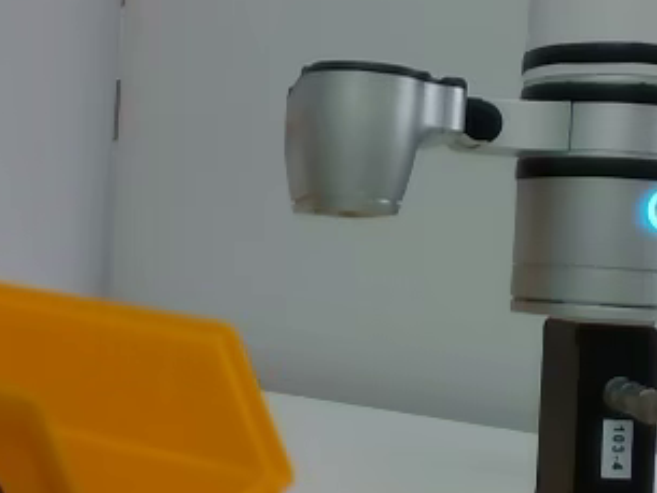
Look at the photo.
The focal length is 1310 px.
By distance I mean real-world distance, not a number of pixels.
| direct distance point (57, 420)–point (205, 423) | 7.4 centimetres. |
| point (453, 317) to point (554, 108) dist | 51.4 centimetres. |
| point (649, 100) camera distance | 38.1 centimetres. |
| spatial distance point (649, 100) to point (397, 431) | 48.2 centimetres. |
